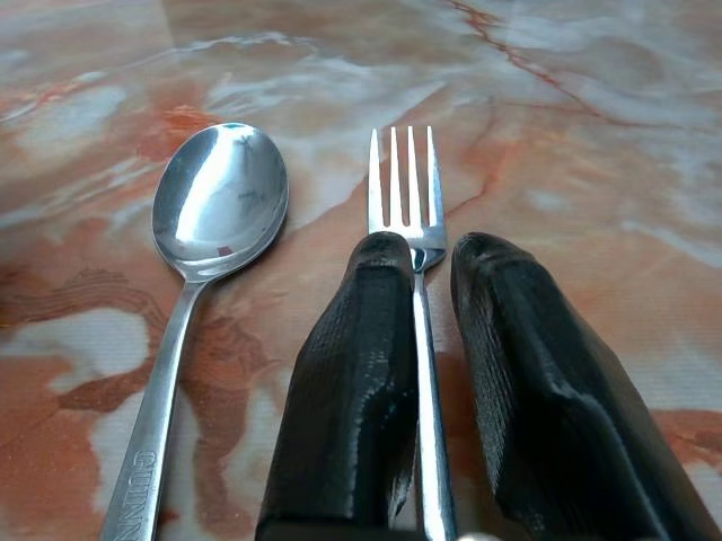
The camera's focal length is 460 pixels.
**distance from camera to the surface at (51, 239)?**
Roughly 14.4 centimetres

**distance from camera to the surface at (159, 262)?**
Roughly 13.4 centimetres

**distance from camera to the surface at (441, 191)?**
Roughly 15.5 centimetres

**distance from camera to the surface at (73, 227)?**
Roughly 14.8 centimetres

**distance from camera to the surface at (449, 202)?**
Roughly 15.1 centimetres

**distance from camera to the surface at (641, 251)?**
Roughly 13.3 centimetres

